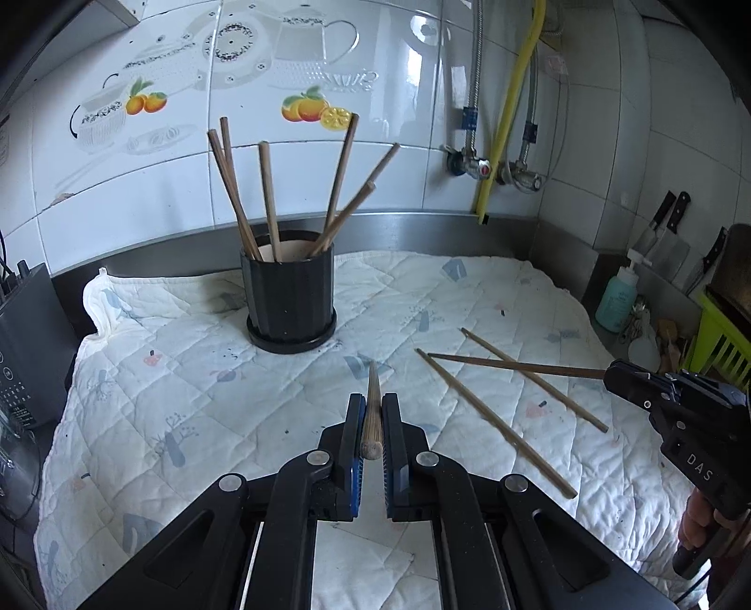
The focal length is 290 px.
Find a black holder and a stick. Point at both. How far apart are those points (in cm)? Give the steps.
Black holder: pixel (290, 297), depth ≈ 28.4 cm
Stick: pixel (486, 411), depth ≈ 26.3 cm
Difference across the image ≈ 22.7 cm
Depth difference = 28.4 - 26.3 = 2.1 cm
Total distance = √(difference across the image² + depth difference²) = √(22.7² + 2.1²) = 22.8 cm
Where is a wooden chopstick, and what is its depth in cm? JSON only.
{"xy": [264, 153], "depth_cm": 15.9}
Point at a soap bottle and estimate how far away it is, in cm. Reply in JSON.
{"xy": [614, 310], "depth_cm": 40.8}
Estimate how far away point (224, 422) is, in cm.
23.1
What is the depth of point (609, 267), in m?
0.454
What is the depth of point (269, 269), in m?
0.260
